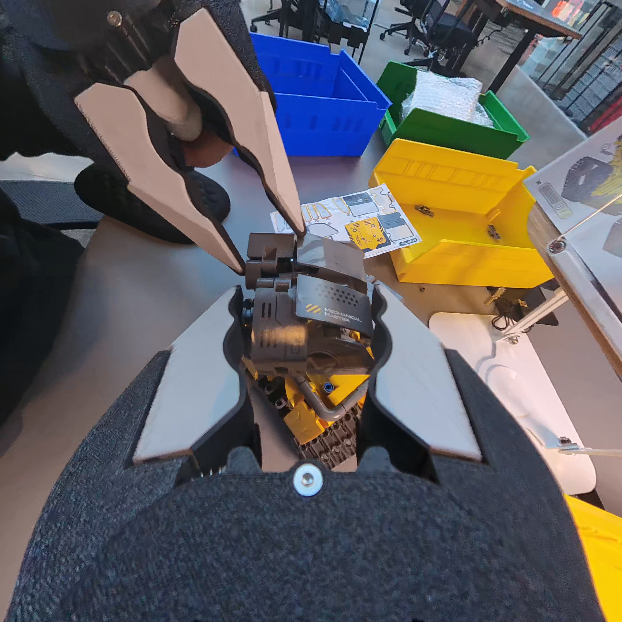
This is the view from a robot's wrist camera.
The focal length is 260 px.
1. What distance separates point [492, 276] from point [339, 155]?
1. 58.1 cm
2. 23.0 cm
3. 36.6 cm
3
2. Estimate the camera's range to point [552, 126].
1. 330.1 cm
2. 74.0 cm
3. 35.0 cm
4. 156.3 cm
1
3. Between point [318, 149] and point [596, 109], which is further from where the shot was taken?
1. point [318, 149]
2. point [596, 109]
2
4. How far is point [596, 109] to point [324, 531]?
1. 577.5 cm
2. 1260.1 cm
1
5. Estimate the distance between the camera and point [339, 155].
1. 26.6 cm
2. 13.4 cm
3. 6.7 cm
4. 53.0 cm
4
